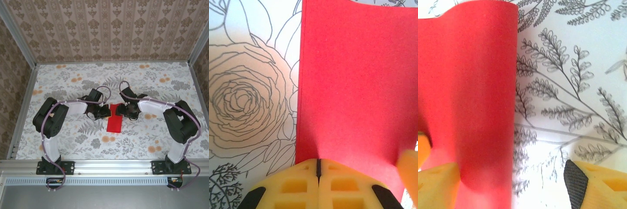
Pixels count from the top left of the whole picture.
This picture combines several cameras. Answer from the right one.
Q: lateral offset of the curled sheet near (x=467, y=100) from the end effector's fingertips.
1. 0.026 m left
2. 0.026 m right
1
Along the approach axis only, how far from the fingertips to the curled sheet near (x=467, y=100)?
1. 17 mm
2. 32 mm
1
